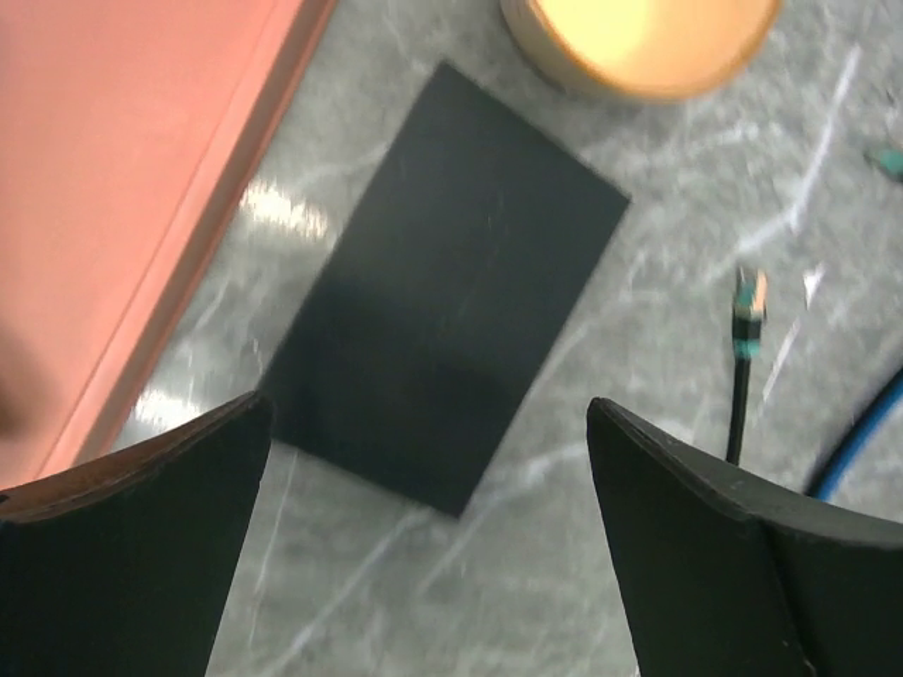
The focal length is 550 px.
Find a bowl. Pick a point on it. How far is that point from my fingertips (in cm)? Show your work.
Where the fingertips would meet: pixel (427, 407), depth ~ 14.9 cm
Bowl: pixel (642, 43), depth ~ 19.7 cm
Forward = object depth - fingertip depth = 19.7 - 14.9 = 4.8 cm
Right of the fingertips ~ 7.6 cm
Down from the fingertips ~ -12.6 cm
Distance = sqrt(forward**2 + right**2 + down**2) = sqrt(4.8**2 + 7.6**2 + (-12.6)**2) = 15.5 cm
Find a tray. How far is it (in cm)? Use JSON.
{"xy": [127, 169], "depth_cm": 18.9}
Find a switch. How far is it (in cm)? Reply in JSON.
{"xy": [445, 282], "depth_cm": 21.8}
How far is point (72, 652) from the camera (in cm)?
7.5
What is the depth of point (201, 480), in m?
0.108
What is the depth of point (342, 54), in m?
0.219
